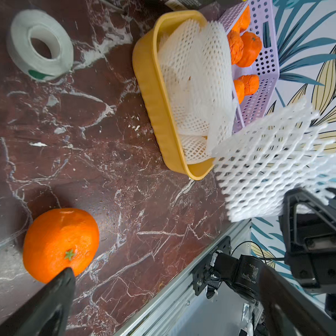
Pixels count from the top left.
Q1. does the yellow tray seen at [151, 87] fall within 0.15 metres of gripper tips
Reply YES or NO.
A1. NO

